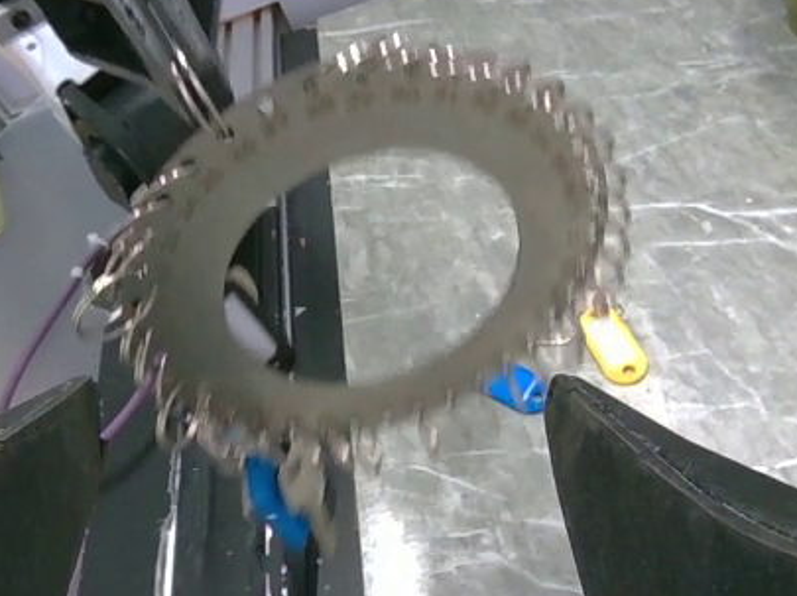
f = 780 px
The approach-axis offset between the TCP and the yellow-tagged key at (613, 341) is 16.1 cm.
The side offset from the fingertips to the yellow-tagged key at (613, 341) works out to 14.2 cm to the right.
